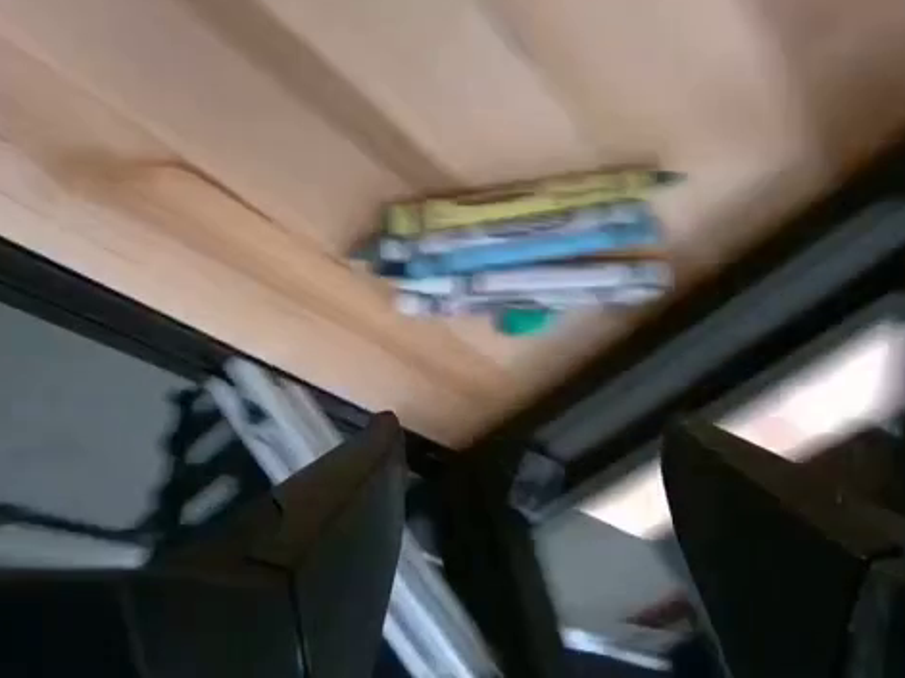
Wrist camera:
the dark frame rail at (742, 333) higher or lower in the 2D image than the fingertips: Higher.
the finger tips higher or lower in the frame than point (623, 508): Higher.
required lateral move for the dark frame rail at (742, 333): Right.
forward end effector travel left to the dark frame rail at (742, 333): 13.3 cm.
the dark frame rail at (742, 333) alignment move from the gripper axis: 9.0 cm to the right / 3.1 cm down.
